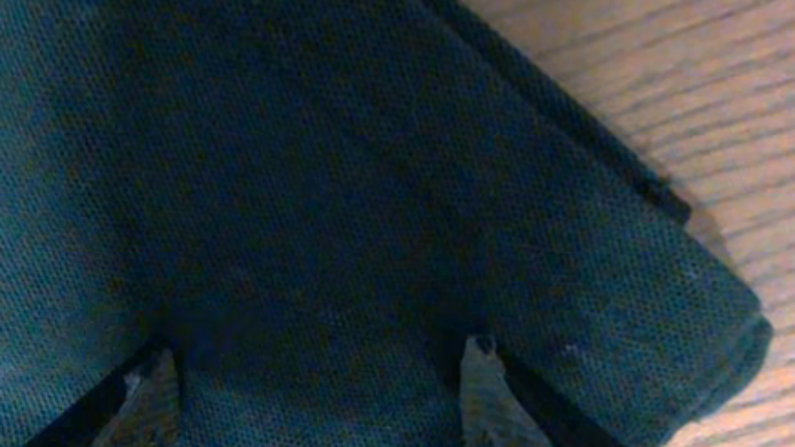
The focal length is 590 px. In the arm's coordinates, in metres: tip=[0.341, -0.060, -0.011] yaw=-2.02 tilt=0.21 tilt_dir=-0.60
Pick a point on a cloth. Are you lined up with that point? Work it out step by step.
Cloth: at (134, 119)
Spot straight below the gripper: (312, 381)
Error right in the picture ≈ -0.026 m
Error up in the picture ≈ 0.042 m
Picture right, in the arm's axes = (cos(yaw), sin(yaw)) = (cos(-2.02), sin(-2.02)) = (-0.434, -0.901)
Picture up, in the arm's axes = (-sin(yaw), cos(yaw)) = (0.901, -0.434)
Move = error right × picture right + error up × picture up = -0.026 × (-0.434, -0.901) + 0.042 × (0.901, -0.434) = (0.049, 0.005) m
Goal = tip + move = (0.341, -0.060) + (0.049, 0.005) = (0.390, -0.055) m
Distance to move = √(0.049² + 0.005²) = 0.049 m
Lined up (within 0.02 m)? 0.049 ≥ 0.02, so no
